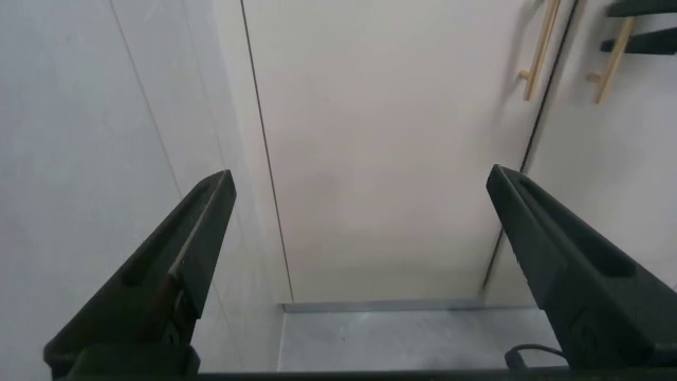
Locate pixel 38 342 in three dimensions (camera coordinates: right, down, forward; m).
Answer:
(-0.141, 0.070, 0.162)

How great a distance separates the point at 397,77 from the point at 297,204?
0.251 metres

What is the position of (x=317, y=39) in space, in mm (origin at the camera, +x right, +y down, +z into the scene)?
(-23, -184, 409)

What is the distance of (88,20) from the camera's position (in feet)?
0.603

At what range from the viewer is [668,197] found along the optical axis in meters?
0.598

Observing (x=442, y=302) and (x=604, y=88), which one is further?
(x=442, y=302)

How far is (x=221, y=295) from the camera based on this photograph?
1.302 ft

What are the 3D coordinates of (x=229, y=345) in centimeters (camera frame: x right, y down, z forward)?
(-13.1, 18.3, 41.8)

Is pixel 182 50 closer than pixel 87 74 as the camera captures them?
No

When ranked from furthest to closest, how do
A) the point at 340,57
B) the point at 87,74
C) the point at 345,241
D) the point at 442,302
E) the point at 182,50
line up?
the point at 442,302 > the point at 345,241 > the point at 340,57 > the point at 182,50 > the point at 87,74

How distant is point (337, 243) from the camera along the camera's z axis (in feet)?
2.057

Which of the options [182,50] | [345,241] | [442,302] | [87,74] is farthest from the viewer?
[442,302]

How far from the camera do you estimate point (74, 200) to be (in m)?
0.178

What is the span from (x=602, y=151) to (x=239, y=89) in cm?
55.5

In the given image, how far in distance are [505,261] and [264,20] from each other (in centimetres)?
59.8

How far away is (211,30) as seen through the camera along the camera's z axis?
1.237 feet

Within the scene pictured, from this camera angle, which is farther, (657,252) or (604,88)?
(657,252)

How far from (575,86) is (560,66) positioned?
39mm

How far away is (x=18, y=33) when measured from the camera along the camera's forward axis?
147 mm

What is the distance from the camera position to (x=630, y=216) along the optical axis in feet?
2.036

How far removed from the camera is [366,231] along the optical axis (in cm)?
61.0

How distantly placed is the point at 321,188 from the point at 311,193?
0.017 metres

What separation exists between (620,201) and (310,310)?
65.1 centimetres
